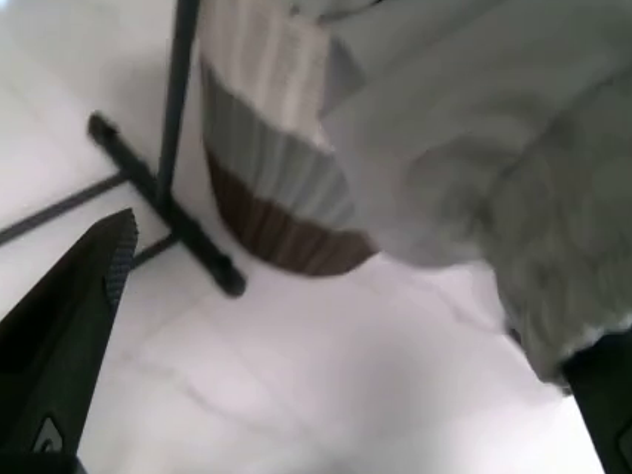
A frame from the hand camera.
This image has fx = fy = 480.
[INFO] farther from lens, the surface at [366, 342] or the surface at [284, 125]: the surface at [366, 342]
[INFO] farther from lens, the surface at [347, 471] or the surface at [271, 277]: the surface at [271, 277]
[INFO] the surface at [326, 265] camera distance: 0.783 m
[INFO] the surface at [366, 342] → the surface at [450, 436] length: 0.193 m
